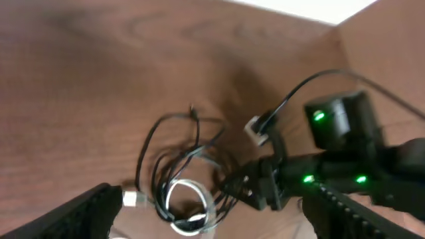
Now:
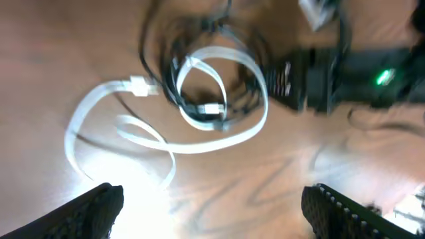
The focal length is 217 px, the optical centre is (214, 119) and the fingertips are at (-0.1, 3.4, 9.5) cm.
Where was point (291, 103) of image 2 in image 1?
[254, 205]
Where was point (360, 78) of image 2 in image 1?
[294, 181]
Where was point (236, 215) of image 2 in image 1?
out of view
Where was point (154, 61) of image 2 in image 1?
[147, 187]
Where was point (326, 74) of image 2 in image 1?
[271, 182]
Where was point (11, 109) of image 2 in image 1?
out of view
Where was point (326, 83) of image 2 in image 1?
[272, 188]
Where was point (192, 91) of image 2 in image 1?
[178, 204]
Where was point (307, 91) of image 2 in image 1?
[262, 195]
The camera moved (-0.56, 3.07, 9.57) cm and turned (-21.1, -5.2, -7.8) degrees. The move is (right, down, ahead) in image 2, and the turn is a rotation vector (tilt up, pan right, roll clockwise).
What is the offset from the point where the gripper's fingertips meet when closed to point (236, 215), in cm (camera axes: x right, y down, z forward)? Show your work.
Same point in image 1: out of view, so can't triangulate
Estimated depth ~ 32.3 cm
Right of the camera = (x - centre x) * depth / focal length = (236 - 214) * 32.3 / 217 = 3.3 cm
Down from the camera = (y - centre y) * depth / focal length = (215 - 119) * 32.3 / 217 = 14.3 cm
From the fingertips = (right, down, depth) - fingertips = (3.3, 14.3, 32.3) - (-0.1, 3.4, 9.5) = (3.4, 10.9, 22.8) cm
Between the fingers? no
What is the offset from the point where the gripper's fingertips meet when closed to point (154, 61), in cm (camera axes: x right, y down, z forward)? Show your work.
Same point in image 1: (147, 187)
Lens distortion: small
With the camera's turn undone = (147, 187) rotated by (21.1, 5.2, 7.8) degrees = (167, 97)
Parallax in y = 97 - 61 = 36 px
Pixels from centre = 97 - 119 = -22 px
Depth = (focal length * move down - pixels from centre * move ahead) / parallax = (217 * 3.07 - (-22) * 9.57) / 36 = (666.19 - (-210.54)) / 36 = 876.73 / 36 = 24.4 cm
Right of the camera = (x - centre x) * depth / focal length = (154 - 214) * 24.4 / 217 = -6.7 cm
Down from the camera = (y - centre y) * depth / focal length = (61 - 119) * 24.4 / 217 = -6.5 cm
From the fingertips = (right, down, depth) - fingertips = (-6.7, -6.5, 24.4) - (-0.1, 3.4, 9.5) = (-6.6, -9.9, 14.9) cm
Between the fingers? no
